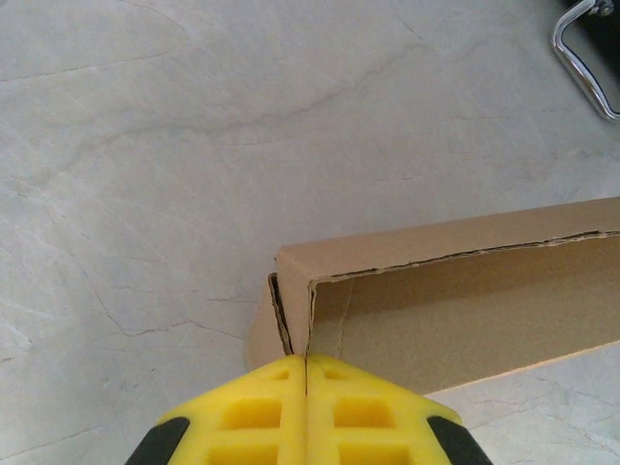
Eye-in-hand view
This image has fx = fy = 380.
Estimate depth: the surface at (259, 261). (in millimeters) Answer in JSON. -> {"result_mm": 237}
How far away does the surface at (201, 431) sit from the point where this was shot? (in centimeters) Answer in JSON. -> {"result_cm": 6}
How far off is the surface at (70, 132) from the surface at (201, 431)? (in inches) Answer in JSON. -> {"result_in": 9}
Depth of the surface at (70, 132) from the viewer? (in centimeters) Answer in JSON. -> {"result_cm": 22}
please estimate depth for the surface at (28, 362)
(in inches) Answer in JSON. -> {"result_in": 8}
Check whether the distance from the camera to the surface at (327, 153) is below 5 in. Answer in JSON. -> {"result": false}
